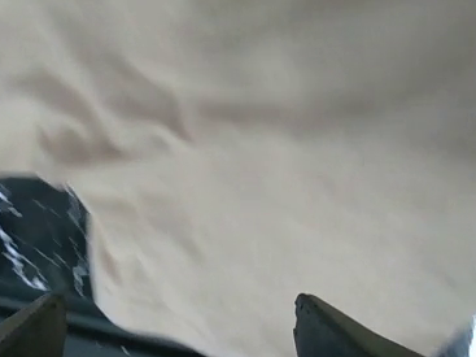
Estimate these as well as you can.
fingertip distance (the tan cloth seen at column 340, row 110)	4 in
